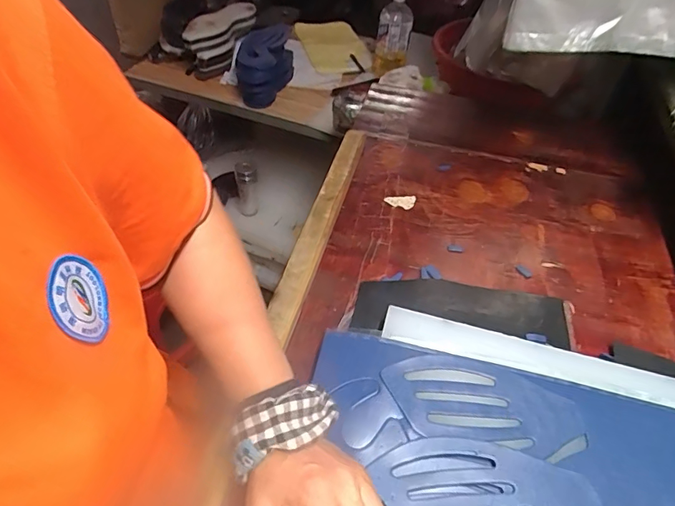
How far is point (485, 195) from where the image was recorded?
2.222 ft

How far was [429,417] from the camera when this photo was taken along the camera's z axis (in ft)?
1.31

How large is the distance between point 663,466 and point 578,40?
517 mm

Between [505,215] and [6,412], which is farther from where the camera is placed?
[505,215]

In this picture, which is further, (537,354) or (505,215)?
(505,215)

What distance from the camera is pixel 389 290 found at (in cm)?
53.6

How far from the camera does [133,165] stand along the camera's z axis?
0.26 m

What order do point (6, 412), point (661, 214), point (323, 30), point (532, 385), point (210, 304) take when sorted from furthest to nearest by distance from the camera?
point (323, 30), point (661, 214), point (532, 385), point (210, 304), point (6, 412)

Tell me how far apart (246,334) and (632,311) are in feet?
1.53

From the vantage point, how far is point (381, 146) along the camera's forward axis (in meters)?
0.76

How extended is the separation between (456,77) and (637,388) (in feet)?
3.11

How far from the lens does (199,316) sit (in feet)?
1.16

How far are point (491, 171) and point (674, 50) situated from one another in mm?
265

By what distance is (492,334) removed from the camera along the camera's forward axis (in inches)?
18.37

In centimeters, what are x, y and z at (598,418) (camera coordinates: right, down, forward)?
(23.4, 14.9, 40.6)

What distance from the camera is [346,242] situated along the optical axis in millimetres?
593

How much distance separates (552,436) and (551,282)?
0.23m

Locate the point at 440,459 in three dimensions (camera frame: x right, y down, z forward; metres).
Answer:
(0.085, 0.170, 0.368)

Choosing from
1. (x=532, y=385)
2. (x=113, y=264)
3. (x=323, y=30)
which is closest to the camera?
(x=113, y=264)

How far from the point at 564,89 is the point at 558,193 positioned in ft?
1.99

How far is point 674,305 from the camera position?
55.5 centimetres

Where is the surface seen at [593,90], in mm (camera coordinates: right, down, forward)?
(627, -398, 1111)
